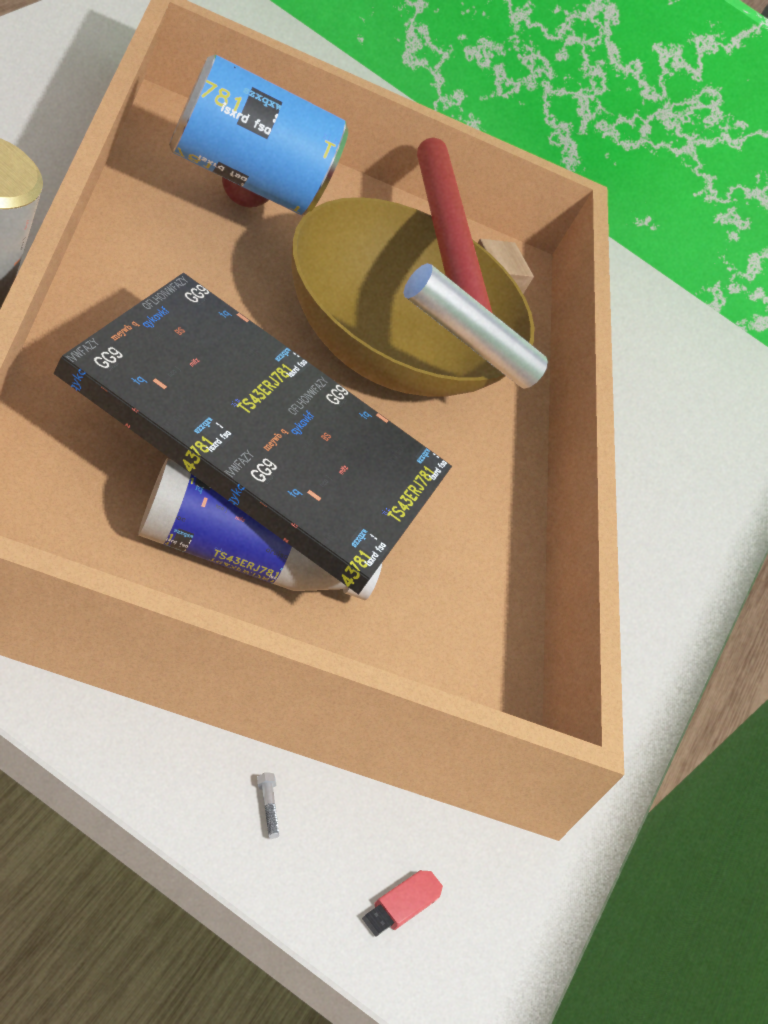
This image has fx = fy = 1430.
[request] Which has more distance from the camera: the USB stick @ <403, 902> or the bowl @ <370, 302>?
(A) the bowl
(B) the USB stick
[reply] A
[request] Which has more distance from the camera: the point at <302, 86> or the bolt @ <269, 802>?
(A) the point at <302, 86>
(B) the bolt @ <269, 802>
[reply] A
[request] Which has more distance from the camera: the book @ <258, 426> or the point at <675, 1>?
(A) the point at <675, 1>
(B) the book @ <258, 426>
[reply] A
[request] Which has more distance from the camera: the point at <590, 668> or the point at <411, 145>?
(A) the point at <590, 668>
(B) the point at <411, 145>
[reply] B
[request] Which has more distance from the camera: the point at <569, 604> or the point at <548, 322>?
(A) the point at <569, 604>
(B) the point at <548, 322>
[reply] B
